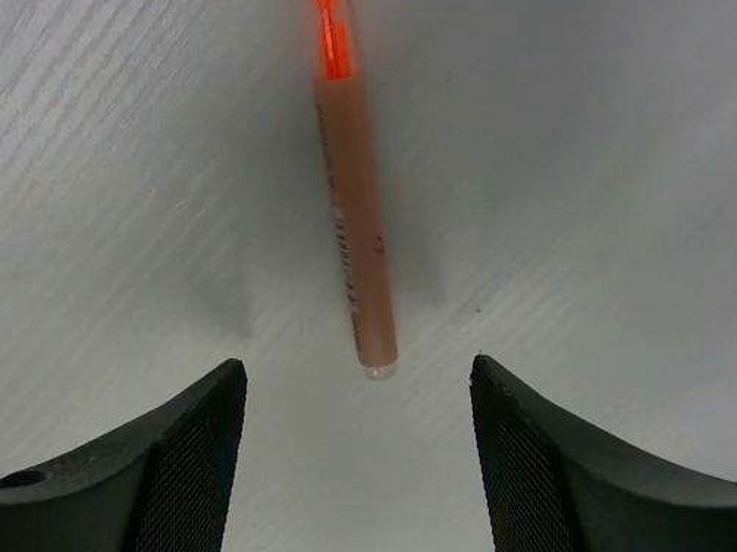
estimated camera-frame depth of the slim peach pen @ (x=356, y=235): 5.4 inches
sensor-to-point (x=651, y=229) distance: 6.2 inches
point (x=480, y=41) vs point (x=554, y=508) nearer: point (x=554, y=508)
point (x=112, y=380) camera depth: 6.3 inches
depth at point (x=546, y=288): 6.4 inches
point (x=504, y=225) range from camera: 6.0 inches
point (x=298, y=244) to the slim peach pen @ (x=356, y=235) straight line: 0.7 inches
